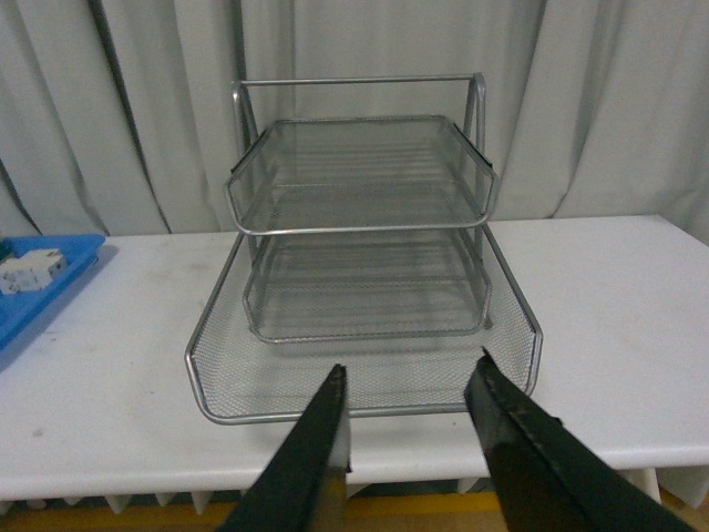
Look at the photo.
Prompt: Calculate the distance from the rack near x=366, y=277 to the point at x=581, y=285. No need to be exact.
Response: around 293 mm

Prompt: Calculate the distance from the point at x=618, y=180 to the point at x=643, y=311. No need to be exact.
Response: around 276 mm

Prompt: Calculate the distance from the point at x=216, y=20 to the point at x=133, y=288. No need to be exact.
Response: around 379 mm

